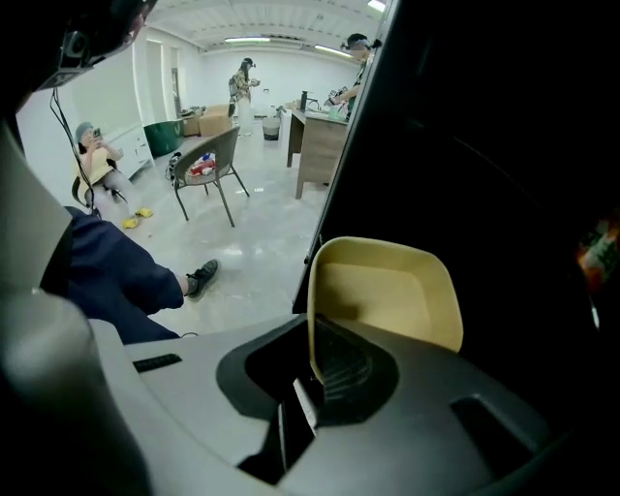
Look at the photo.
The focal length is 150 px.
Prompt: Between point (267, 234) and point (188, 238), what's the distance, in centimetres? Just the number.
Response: 62.8

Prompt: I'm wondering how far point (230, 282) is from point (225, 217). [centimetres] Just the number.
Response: 58.3

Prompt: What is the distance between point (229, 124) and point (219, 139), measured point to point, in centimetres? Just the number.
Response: 336.7

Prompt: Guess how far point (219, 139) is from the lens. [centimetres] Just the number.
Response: 61.0

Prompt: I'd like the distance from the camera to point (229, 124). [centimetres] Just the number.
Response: 257.9

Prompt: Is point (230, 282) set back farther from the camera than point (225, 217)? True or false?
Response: false

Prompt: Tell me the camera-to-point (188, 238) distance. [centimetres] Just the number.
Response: 91.5

